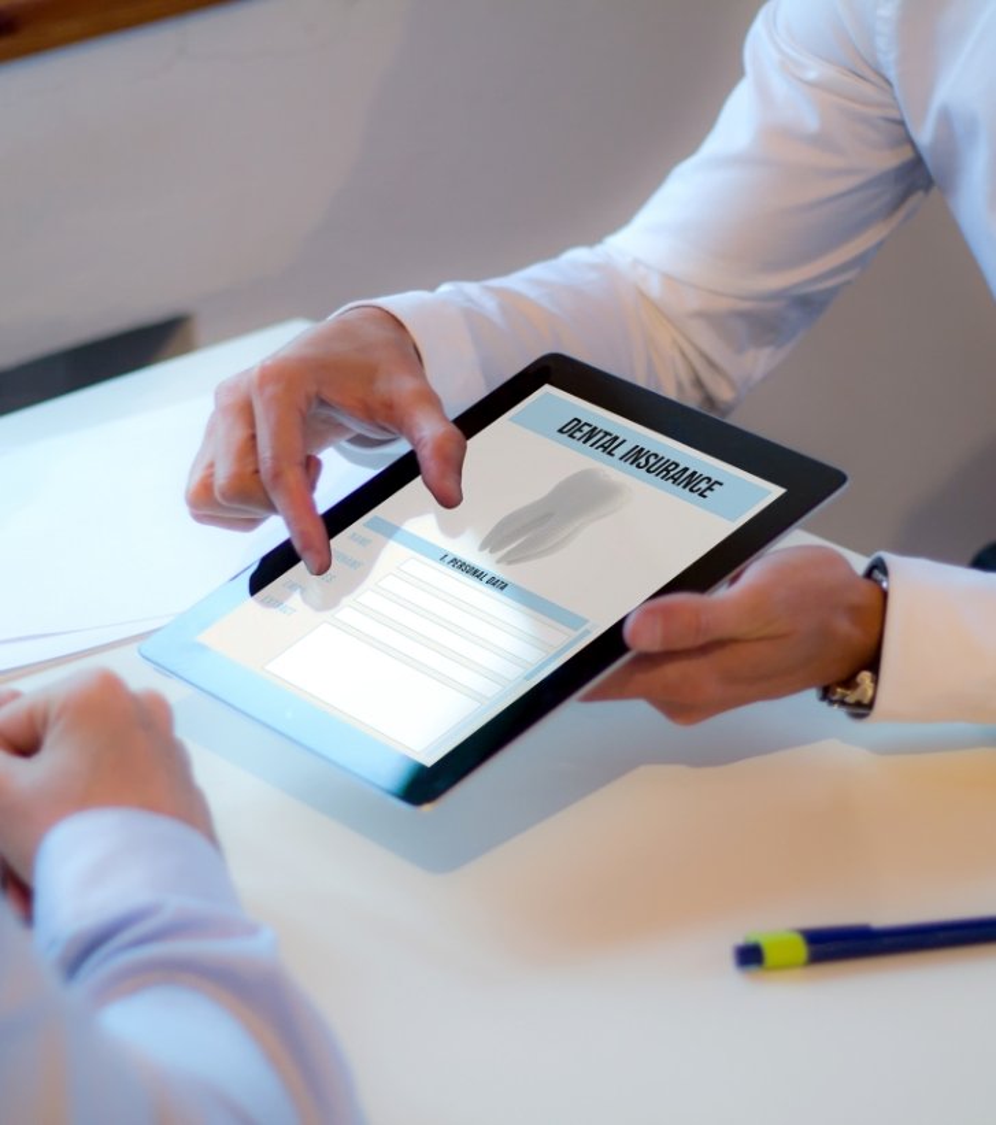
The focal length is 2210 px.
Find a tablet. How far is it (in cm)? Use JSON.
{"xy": [492, 574], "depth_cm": 89.5}
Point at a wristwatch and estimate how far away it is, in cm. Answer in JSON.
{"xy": [867, 677], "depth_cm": 92.2}
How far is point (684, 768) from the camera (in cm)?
91.3
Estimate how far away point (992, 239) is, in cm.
113.3
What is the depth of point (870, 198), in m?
1.193
